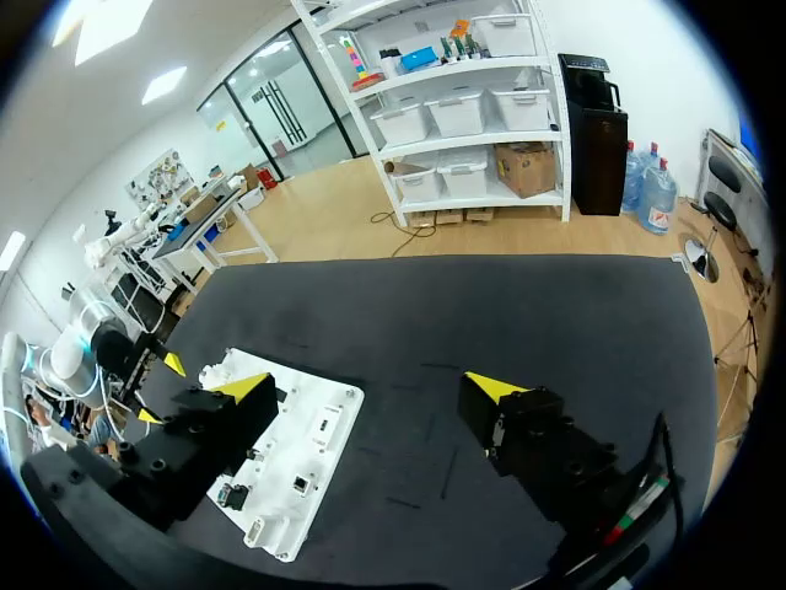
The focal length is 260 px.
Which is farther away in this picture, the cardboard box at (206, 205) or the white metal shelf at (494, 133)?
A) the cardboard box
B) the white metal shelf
A)
